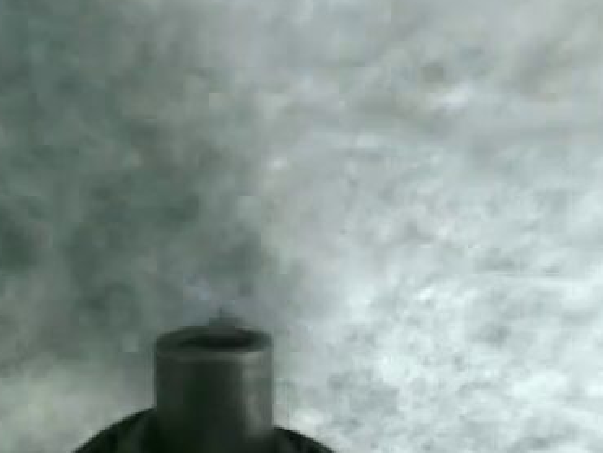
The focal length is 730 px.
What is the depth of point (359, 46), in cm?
12.9
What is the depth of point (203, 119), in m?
0.129
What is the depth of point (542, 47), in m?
0.132
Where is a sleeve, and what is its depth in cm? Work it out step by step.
Location: (213, 390)
Edges: (143, 448), (282, 448)
Size in the image = 282 - 143 = 139 px
True size ≈ 2.2 cm
Depth = focal length × true size / size in the image = 730 × 2.2 / 139 = 11.6 cm
